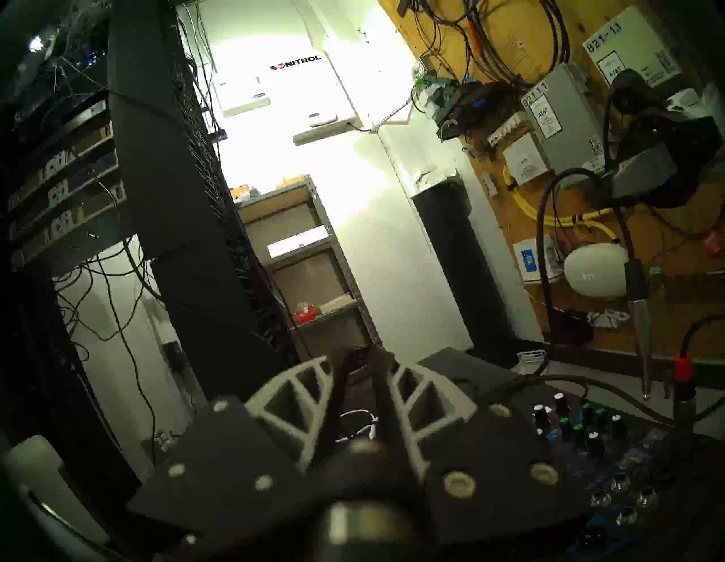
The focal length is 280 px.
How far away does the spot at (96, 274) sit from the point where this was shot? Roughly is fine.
roughly 106 cm

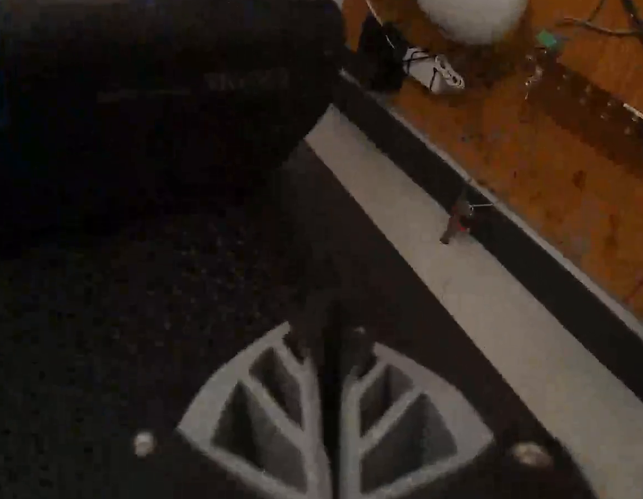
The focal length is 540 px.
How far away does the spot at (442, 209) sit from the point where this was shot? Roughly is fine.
roughly 138 cm

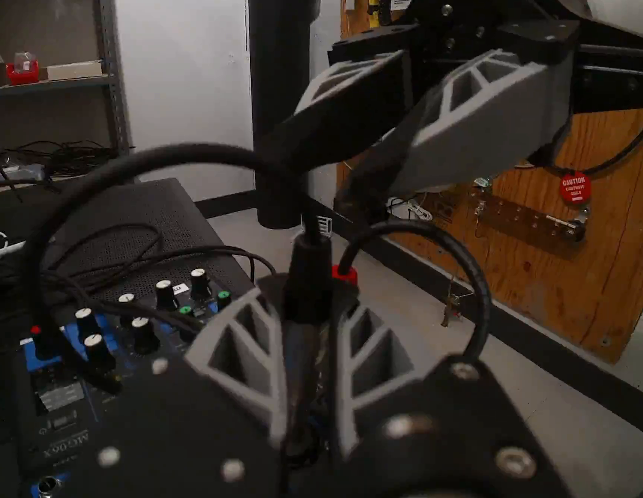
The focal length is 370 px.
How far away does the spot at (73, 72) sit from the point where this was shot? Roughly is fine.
roughly 109 cm

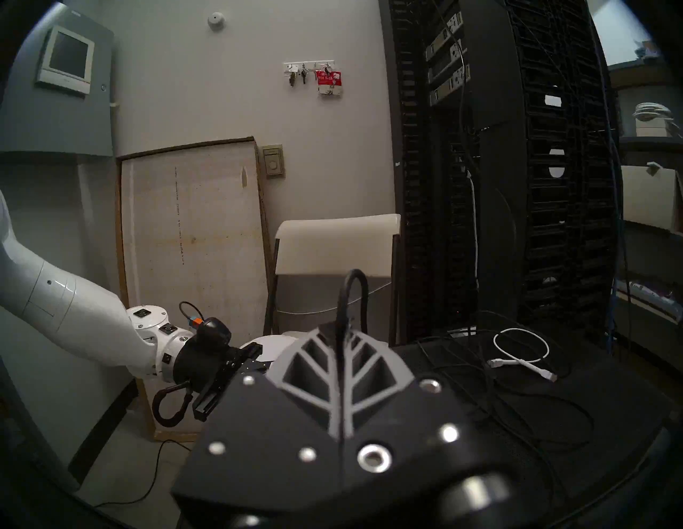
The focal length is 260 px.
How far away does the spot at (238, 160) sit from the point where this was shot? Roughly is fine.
roughly 102 cm

